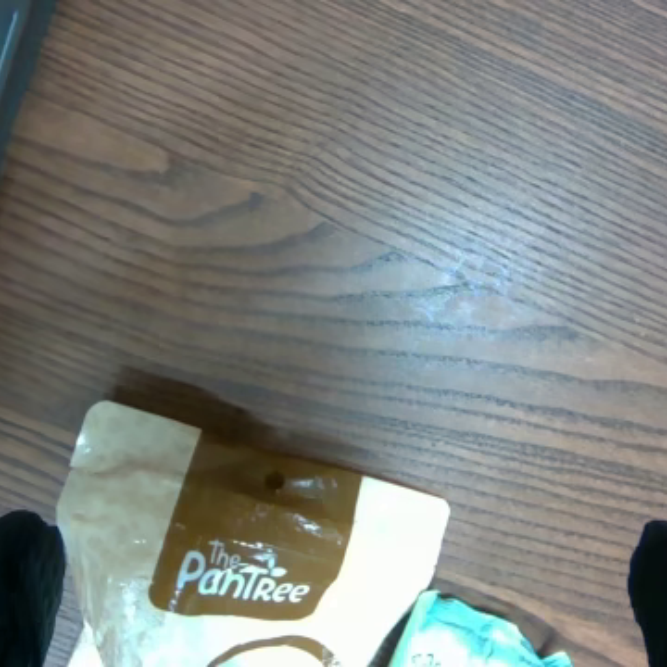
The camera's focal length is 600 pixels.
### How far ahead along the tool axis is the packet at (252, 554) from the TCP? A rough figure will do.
0.10 meters

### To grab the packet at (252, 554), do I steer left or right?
left

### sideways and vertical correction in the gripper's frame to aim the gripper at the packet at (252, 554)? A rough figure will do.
0.03 meters left and 0.10 meters down

